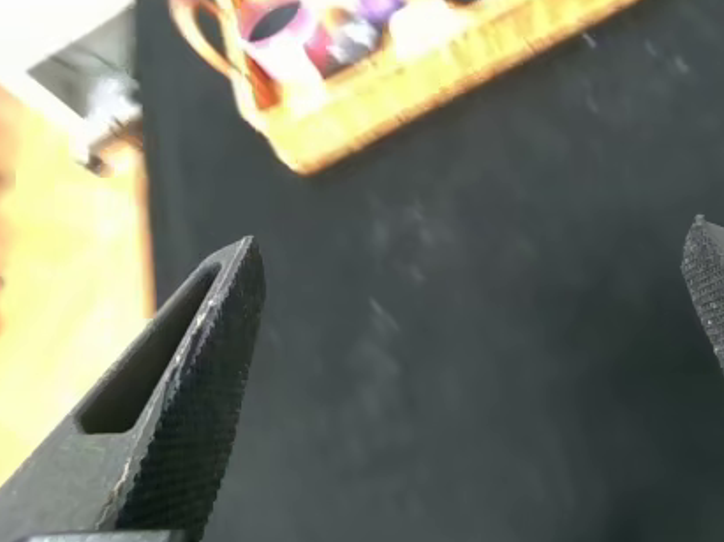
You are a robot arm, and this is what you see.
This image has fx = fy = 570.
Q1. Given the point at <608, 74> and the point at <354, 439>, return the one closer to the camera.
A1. point at <354, 439>

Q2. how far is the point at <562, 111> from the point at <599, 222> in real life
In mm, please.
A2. 123

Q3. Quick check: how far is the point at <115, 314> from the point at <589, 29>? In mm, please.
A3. 1637

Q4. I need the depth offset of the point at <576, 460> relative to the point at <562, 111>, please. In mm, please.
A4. -138

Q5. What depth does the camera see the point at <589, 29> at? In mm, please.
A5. 515

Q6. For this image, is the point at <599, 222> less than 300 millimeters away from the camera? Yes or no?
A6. no

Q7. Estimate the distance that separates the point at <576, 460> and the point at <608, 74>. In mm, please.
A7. 335

